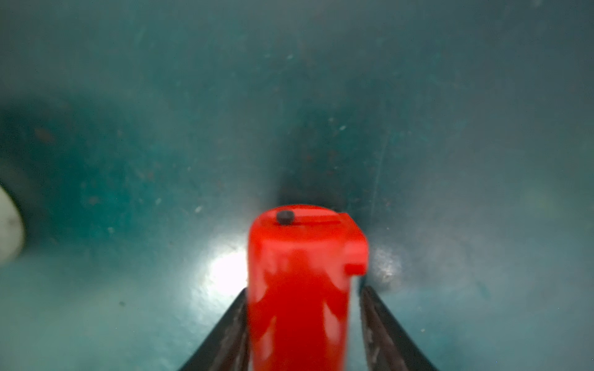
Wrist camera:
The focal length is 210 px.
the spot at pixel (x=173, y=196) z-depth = 0.09 m
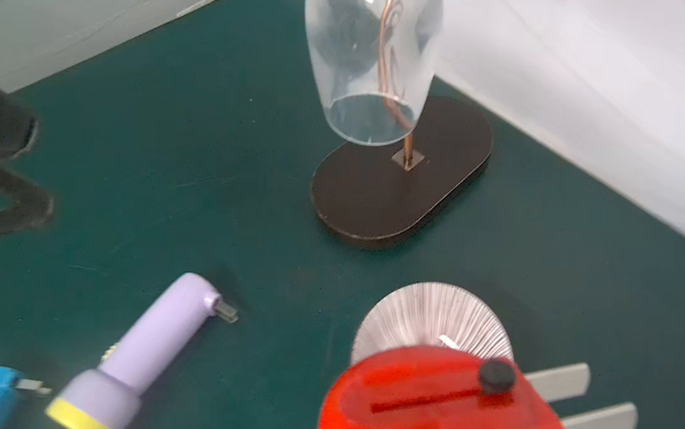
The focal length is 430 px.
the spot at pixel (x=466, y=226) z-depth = 0.42 m
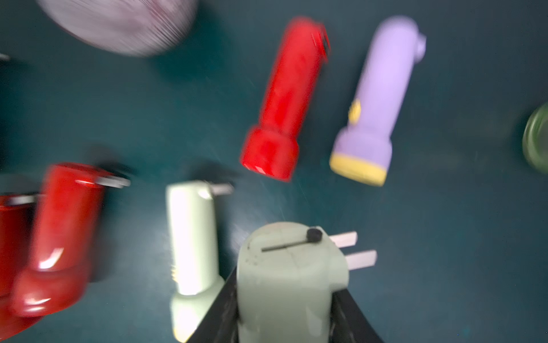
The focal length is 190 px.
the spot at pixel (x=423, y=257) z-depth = 0.19 m
